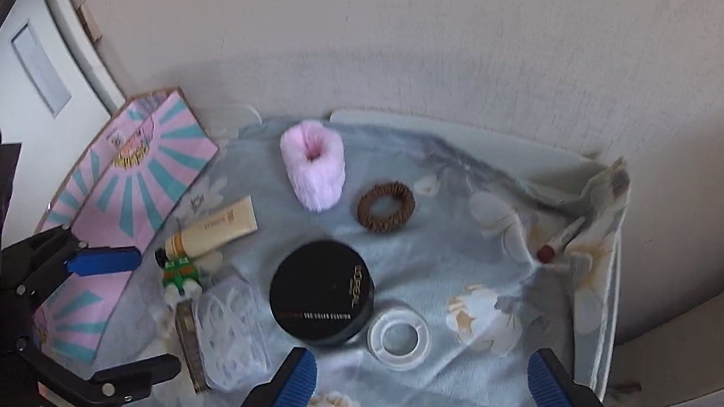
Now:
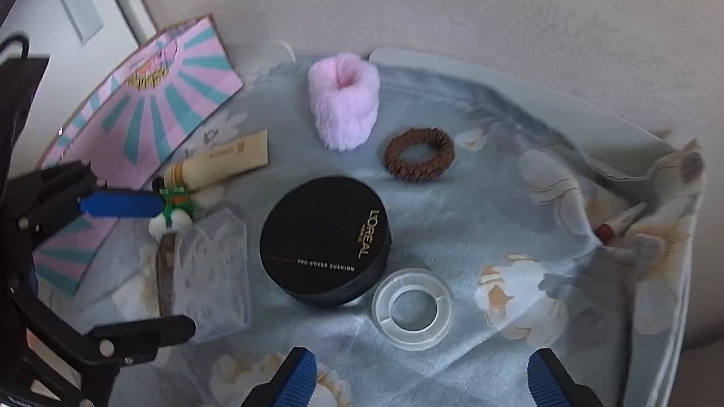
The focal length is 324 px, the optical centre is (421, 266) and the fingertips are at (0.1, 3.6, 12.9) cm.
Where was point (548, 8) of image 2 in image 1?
[481, 63]
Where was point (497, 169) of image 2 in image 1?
[452, 212]
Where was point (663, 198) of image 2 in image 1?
[598, 212]
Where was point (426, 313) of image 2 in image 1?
[410, 340]
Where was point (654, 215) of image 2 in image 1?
[586, 233]
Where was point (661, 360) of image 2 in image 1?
[596, 353]
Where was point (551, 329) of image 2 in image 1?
[510, 338]
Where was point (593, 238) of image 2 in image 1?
[534, 263]
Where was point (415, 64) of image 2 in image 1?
[371, 121]
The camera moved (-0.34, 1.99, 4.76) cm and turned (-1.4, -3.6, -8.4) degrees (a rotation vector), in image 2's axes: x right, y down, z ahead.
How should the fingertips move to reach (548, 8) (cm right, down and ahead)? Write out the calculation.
Match in image 1: (481, 63)
Lens distortion: too large to triangulate
Depth: about 13.9 cm
Right of the camera: about 7.8 cm
Down from the camera: about -15.8 cm
From the fingertips = (right, down, depth) - fingertips = (7.8, -15.8, 13.9) - (0.1, 3.6, 12.9) = (7.7, -19.4, 1.0) cm
Would the fingertips close on that exact spot? no
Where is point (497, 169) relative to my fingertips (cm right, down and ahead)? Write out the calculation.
Match in image 1: (452, 212)
Lens distortion: too large to triangulate
Depth: about 20.1 cm
Right of the camera: about 5.0 cm
Down from the camera: about -6.3 cm
From the fingertips = (right, down, depth) - fingertips = (5.0, -6.3, 20.1) - (0.1, 3.6, 12.9) = (4.9, -9.9, 7.2) cm
Would the fingertips close on that exact spot? no
